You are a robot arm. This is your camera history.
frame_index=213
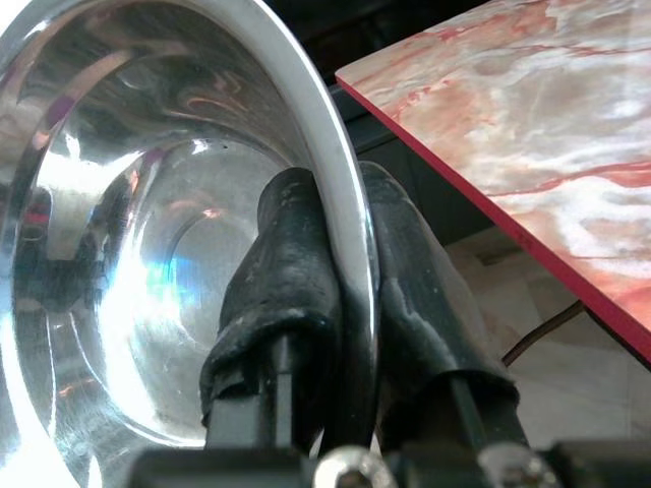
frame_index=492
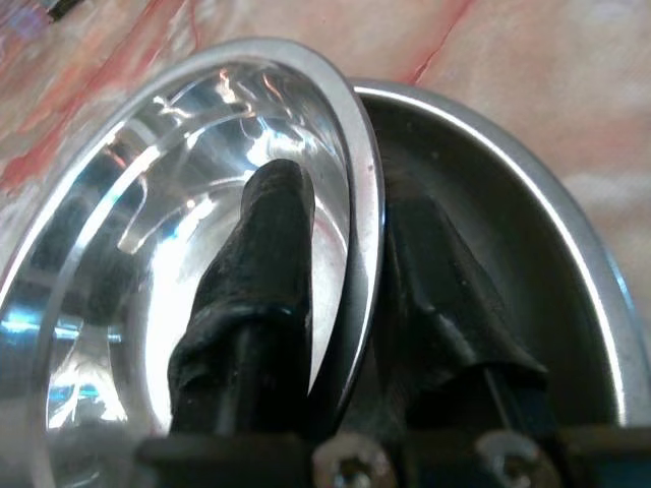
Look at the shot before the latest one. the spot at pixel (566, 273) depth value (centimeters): 20.7
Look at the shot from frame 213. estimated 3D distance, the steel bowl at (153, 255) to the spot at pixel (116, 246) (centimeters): 1.5
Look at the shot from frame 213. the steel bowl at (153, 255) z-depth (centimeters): 14.1
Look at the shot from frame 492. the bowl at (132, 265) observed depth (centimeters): 16.2
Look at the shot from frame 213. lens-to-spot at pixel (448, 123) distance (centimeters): 39.1
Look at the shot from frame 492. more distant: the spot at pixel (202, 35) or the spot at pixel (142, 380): spot at pixel (202, 35)
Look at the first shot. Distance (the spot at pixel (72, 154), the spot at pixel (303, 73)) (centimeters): 10.8
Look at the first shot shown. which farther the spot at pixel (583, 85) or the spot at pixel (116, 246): spot at pixel (583, 85)
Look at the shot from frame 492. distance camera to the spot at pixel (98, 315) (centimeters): 15.7
